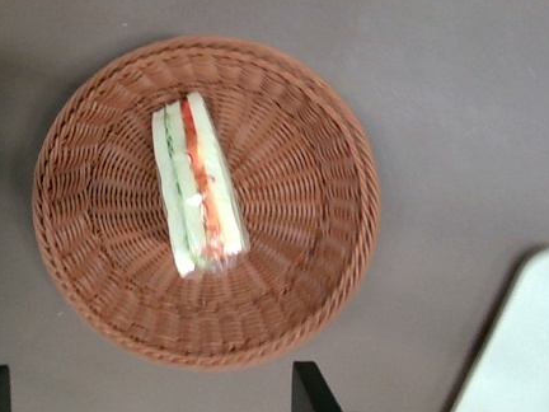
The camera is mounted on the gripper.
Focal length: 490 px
From the basket at (92, 244), how far is the sandwich at (197, 187)?
Answer: 15 cm
For this image, determine the depth of the basket.
Answer: 46 cm
Could a parallel gripper set to 10 cm close around the basket?
Answer: no
